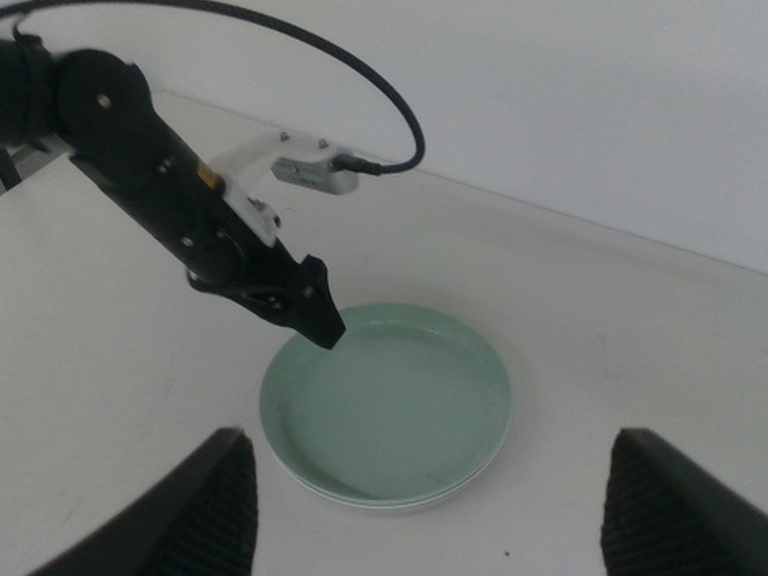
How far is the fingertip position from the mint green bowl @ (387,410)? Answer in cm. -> 44.0 centimeters.
